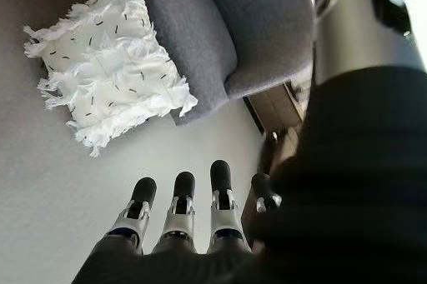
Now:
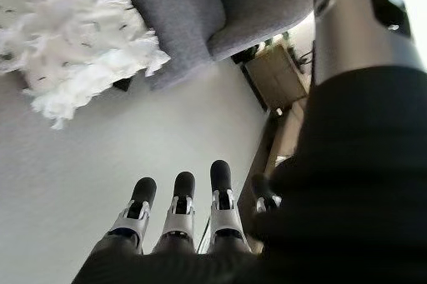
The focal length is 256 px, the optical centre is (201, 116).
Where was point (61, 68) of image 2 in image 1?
[107, 107]
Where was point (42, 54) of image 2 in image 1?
[91, 96]
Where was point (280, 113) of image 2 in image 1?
[275, 137]
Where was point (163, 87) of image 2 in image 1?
[187, 123]
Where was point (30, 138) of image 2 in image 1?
[72, 166]
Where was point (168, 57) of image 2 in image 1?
[197, 100]
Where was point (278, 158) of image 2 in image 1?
hidden
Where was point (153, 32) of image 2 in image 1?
[185, 80]
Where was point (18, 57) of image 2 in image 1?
[69, 96]
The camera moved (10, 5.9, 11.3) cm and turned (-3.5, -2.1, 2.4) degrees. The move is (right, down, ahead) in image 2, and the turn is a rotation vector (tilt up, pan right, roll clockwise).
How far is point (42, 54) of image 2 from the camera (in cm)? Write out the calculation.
Same point in image 1: (91, 96)
Lens distortion: small
Corrected for the turn = (91, 96) rotated by (3.5, 2.1, -2.4) degrees = (100, 85)
Disparity in x = 100 - 42 = 58 px
Pixels from centre = 100 - 201 = -101 px
Depth = (focal length * move right - pixels from centre * move ahead) / disparity = (256 * 10 - (-101) * 11.3) / 58 = (2560 - (-1141.3)) / 58 = 3701.3 / 58 = 63.8 cm
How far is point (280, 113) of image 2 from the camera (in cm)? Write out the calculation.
Same point in image 1: (275, 137)
Lens distortion: small
Corrected for the turn = (275, 137) rotated by (3.5, 2.1, -2.4) degrees = (286, 118)
Disparity in x = 286 - 280 = 6 px, too small to triangulate
Depth ~ 227.4 cm
